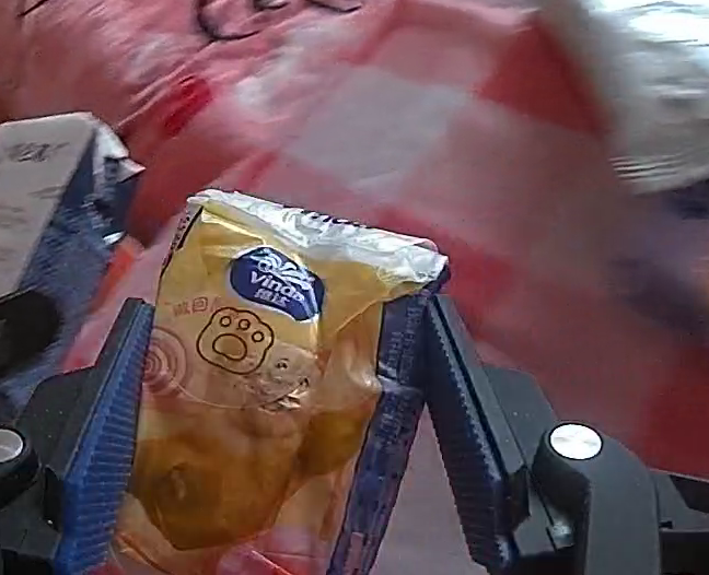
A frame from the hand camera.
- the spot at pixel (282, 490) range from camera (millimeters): 104
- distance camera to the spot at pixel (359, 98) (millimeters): 273
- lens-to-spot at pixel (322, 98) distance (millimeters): 280
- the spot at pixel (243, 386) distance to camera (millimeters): 110
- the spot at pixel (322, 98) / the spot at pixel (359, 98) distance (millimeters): 18
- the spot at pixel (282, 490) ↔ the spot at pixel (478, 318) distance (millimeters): 114
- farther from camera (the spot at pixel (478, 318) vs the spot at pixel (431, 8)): spot at pixel (431, 8)
